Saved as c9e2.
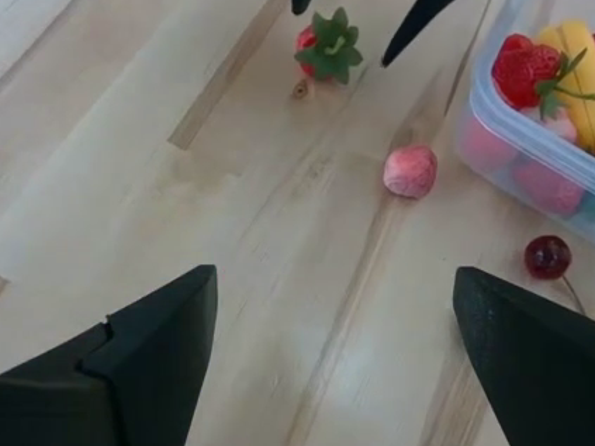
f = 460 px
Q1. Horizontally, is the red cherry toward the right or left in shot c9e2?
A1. Right.

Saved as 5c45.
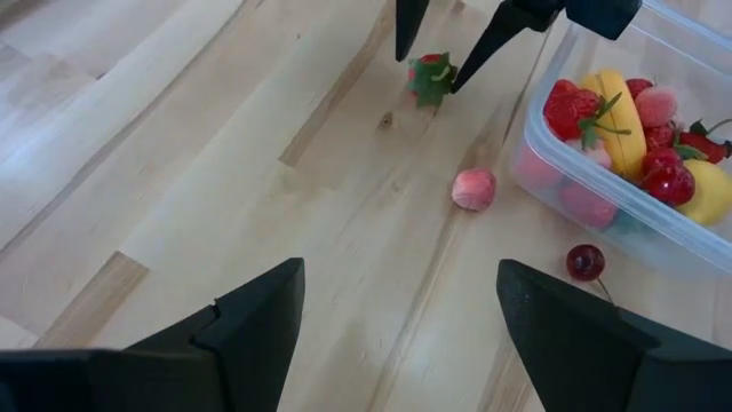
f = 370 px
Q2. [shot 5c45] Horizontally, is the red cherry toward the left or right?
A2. Right.

